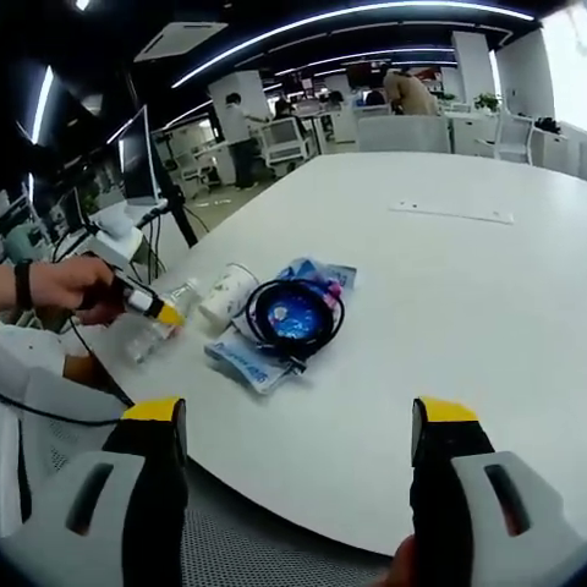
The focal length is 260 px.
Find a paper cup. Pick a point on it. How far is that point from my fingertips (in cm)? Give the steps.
Where the fingertips would meet: pixel (314, 391), depth: about 12.8 cm
Paper cup: pixel (226, 299), depth: about 34.4 cm
Forward = object depth - fingertip depth = 34.4 - 12.8 = 21.6 cm
Right of the fingertips: about -10.1 cm
Down from the fingertips: about -3.8 cm
Distance = sqrt(forward^2 + right^2 + down^2) = sqrt(21.6^2 + (-10.1)^2 + (-3.8)^2) = 24.1 cm
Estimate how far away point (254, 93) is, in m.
4.137
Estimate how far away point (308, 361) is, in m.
0.294
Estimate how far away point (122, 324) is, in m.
0.453
